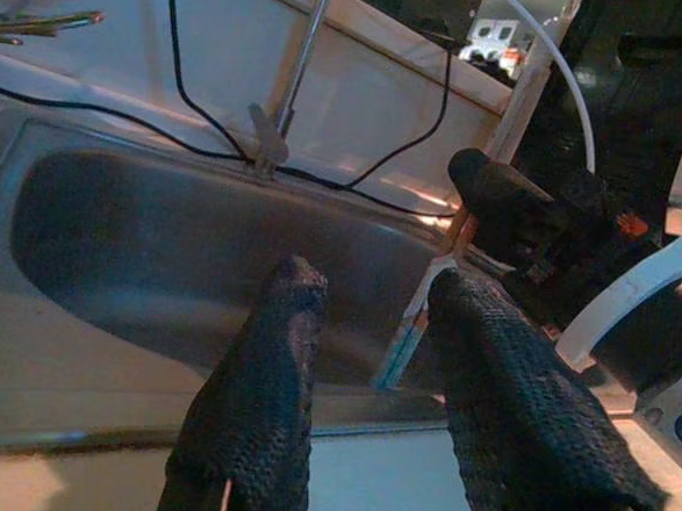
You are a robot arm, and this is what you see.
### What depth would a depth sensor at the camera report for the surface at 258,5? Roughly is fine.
About 52 cm.

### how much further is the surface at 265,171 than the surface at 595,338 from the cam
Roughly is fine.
Close to 40 cm.

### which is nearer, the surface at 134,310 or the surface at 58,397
The surface at 58,397 is the nearer one.

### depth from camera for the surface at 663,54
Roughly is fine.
Somewhere near 49 cm.

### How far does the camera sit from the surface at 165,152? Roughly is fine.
Somewhere near 49 cm.

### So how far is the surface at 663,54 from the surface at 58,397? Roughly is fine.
My estimate is 61 cm.

